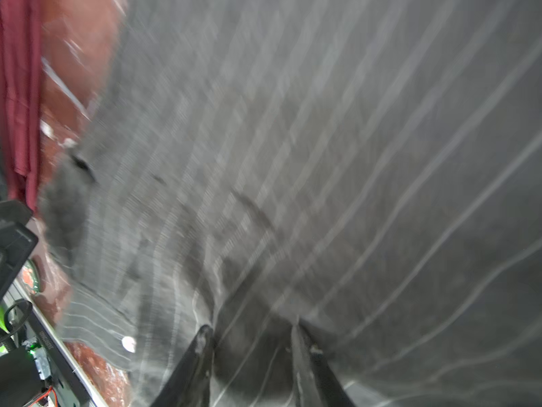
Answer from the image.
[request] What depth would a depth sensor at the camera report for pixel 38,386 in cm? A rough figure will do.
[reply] About 25 cm
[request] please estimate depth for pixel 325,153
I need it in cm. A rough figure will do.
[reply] About 9 cm
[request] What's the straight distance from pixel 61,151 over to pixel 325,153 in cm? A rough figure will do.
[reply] About 25 cm
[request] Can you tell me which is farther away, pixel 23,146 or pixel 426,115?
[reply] Pixel 23,146
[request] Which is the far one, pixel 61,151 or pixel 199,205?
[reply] Pixel 61,151
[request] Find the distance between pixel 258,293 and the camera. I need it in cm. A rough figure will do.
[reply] About 10 cm
